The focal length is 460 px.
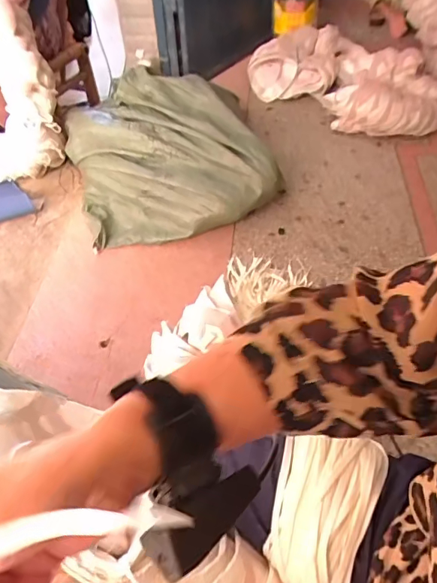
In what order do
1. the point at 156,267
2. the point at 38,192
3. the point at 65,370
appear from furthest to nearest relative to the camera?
the point at 38,192
the point at 156,267
the point at 65,370

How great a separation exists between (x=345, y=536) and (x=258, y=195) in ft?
3.284

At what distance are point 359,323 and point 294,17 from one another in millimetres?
2178

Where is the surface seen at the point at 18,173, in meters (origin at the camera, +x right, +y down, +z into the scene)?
(-0.671, -0.394, 1.531)

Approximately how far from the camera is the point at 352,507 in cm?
43.4

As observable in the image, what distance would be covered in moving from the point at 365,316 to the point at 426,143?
161.1 cm

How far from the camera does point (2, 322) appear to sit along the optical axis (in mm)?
1225

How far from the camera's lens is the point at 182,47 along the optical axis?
5.812 ft

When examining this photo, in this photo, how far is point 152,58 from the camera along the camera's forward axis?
6.052 feet

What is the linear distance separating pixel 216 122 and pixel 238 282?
0.515m

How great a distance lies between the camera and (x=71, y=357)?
108.6 cm

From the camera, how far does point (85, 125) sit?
4.725 ft

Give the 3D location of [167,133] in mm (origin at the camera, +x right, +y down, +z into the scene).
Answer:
(-152, -473, 1366)

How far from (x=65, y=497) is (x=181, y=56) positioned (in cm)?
188.3

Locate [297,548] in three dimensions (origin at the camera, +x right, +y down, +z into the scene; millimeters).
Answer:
(74, 240, 426)

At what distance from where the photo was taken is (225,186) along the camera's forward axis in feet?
3.979

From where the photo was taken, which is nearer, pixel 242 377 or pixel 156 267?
pixel 242 377

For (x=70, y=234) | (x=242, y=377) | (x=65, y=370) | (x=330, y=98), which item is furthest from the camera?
(x=330, y=98)

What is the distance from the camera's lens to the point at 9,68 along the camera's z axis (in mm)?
1348

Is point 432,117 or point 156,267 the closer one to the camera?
point 156,267

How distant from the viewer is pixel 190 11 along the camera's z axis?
1.675m

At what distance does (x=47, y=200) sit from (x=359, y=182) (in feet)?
3.410

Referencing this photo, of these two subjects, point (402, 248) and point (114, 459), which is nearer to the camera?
point (114, 459)
